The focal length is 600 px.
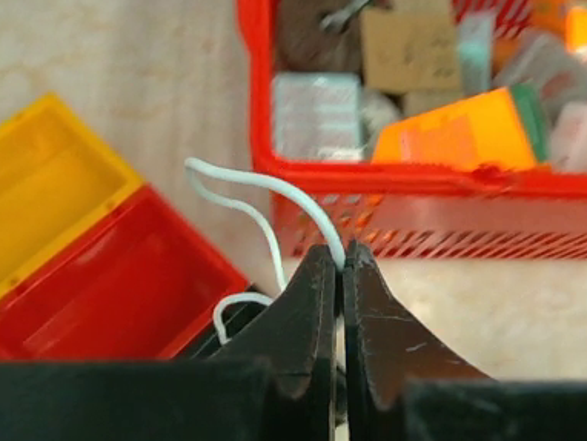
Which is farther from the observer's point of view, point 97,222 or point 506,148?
point 97,222

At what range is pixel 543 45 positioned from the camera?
0.518 meters

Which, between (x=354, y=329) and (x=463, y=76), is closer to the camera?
(x=354, y=329)

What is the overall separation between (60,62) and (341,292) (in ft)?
1.958

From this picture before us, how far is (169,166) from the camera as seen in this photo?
595mm

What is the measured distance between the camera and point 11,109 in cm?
59.8

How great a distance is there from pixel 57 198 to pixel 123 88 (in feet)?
0.448

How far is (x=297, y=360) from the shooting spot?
8.0 centimetres

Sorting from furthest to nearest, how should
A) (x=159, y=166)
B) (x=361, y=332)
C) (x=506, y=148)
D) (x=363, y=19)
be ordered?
(x=159, y=166)
(x=363, y=19)
(x=506, y=148)
(x=361, y=332)

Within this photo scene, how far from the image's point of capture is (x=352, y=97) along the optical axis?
476 millimetres

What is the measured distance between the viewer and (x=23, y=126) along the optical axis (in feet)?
1.676

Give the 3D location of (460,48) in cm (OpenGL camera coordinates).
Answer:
(14.5, 14.9, -50.3)

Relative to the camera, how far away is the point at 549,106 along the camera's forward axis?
21.27 inches

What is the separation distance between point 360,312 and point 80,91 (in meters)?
0.582

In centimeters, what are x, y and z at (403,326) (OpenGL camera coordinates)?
(1.7, -1.6, -9.3)

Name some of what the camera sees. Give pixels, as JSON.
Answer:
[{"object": "white cord", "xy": [260, 180]}]

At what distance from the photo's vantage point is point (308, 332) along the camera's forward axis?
0.091 meters

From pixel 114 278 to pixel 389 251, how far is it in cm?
24.6
